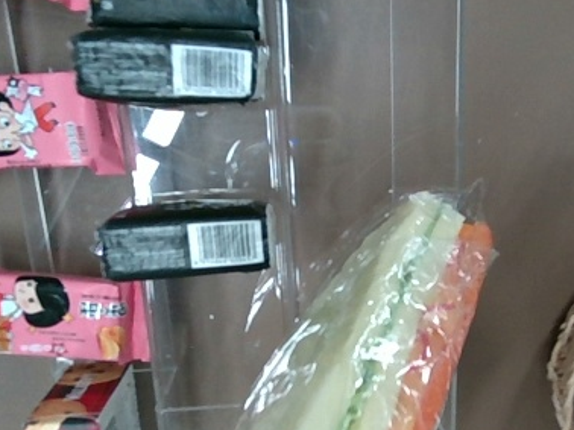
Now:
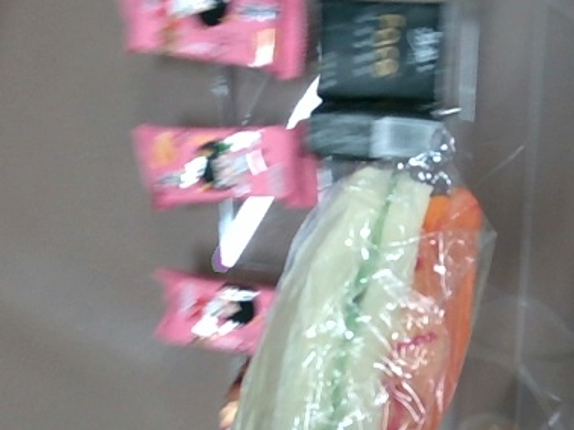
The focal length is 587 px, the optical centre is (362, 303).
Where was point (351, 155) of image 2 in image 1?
[140, 96]
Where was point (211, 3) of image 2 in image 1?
out of view
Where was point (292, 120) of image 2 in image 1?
hidden
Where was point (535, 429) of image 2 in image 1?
hidden
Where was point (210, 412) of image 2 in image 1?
out of view
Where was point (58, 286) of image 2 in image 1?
out of view
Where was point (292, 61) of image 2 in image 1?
out of view
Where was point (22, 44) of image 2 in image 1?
out of view
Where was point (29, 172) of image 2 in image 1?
out of view
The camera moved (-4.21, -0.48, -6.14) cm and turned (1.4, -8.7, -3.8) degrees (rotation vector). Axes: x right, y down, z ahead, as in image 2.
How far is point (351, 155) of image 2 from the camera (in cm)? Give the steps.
In image 1: (140, 96)
Lens distortion: small
With the camera's turn undone = (140, 96) rotated by (-1.4, 8.7, 3.8) degrees = (251, 110)
Disparity in x = 251 - 351 = -100 px
Pixels from centre = 251 - 362 = -111 px
Depth = (focal length * move right - pixels from centre * move ahead) / disparity = (587 * (-4.21) - (-111) * (-6.14)) / (-100) = (-2471.27 - 681.54) / (-100) = -3152.81 / (-100) = 31.5 cm
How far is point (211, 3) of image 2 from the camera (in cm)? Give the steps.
In image 1: out of view, so can't triangulate
Depth by eye ≈ 36.5 cm
